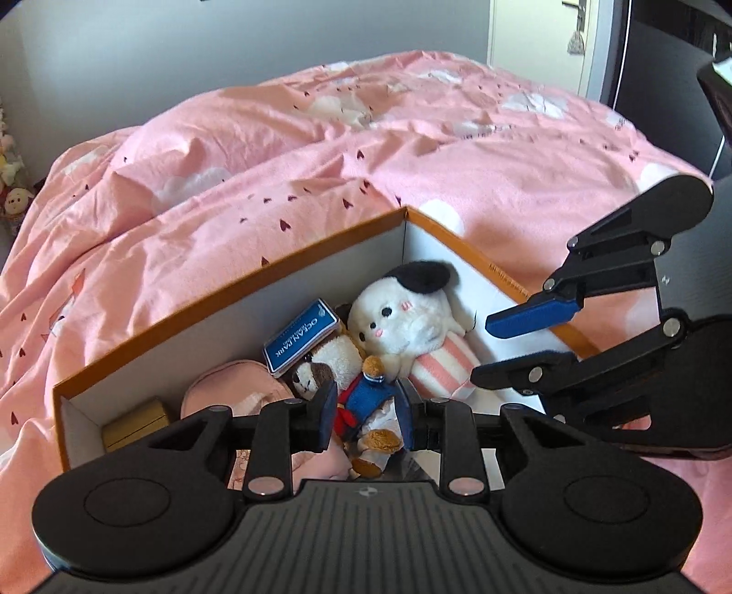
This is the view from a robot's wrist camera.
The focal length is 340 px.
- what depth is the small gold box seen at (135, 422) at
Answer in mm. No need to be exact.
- 187 mm
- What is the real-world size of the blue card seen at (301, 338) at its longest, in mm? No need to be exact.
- 62 mm
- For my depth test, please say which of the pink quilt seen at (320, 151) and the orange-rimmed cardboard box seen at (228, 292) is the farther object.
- the pink quilt
